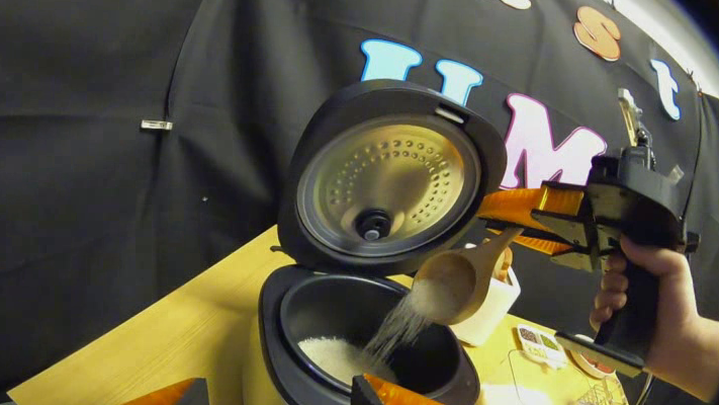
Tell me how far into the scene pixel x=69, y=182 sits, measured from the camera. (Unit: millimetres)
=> 495 mm.
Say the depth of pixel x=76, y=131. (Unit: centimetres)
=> 48 cm.
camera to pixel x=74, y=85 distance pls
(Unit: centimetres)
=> 43 cm.
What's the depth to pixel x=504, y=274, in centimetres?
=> 59 cm.
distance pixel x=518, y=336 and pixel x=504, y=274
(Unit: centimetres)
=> 27 cm.
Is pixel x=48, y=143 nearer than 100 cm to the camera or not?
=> Yes.
